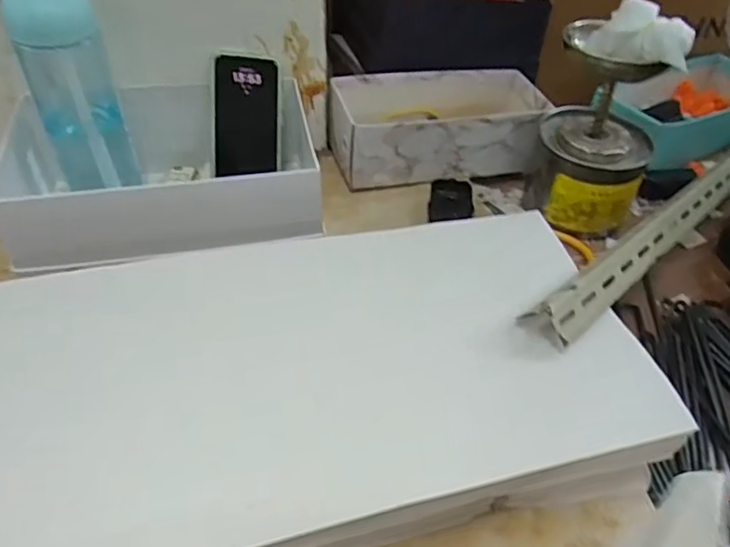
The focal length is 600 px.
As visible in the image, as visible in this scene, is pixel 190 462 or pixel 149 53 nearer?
pixel 190 462

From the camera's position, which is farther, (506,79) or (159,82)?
(506,79)

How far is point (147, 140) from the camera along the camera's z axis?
720 millimetres

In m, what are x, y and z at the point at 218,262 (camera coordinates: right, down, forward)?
(-0.128, -0.009, 0.534)

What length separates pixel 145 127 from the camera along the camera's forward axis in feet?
2.339

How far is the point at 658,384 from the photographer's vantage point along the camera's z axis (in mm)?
448

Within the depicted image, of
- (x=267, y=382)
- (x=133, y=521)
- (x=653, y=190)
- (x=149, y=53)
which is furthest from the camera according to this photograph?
(x=653, y=190)

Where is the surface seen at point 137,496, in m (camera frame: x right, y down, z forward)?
(-0.171, 0.169, 0.464)

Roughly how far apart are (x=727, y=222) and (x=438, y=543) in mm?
562

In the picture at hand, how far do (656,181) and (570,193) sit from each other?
6.67 inches

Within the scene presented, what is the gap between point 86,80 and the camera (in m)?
0.620

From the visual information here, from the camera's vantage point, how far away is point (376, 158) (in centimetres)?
72.0

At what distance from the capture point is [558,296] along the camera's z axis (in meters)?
0.479

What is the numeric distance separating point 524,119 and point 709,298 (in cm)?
31.2

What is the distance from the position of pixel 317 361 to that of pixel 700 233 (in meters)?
0.536

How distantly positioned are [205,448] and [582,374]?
30.8cm

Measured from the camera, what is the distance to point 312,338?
53.6cm

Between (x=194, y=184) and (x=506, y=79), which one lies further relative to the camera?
(x=506, y=79)

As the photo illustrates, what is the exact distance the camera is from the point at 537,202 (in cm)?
78.7

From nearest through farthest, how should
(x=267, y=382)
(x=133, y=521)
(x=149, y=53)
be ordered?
1. (x=133, y=521)
2. (x=267, y=382)
3. (x=149, y=53)

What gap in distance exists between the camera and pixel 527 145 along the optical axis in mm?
759

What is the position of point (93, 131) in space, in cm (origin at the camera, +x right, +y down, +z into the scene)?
(-28.8, -15.1, 65.6)

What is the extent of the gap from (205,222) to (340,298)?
24.7 centimetres
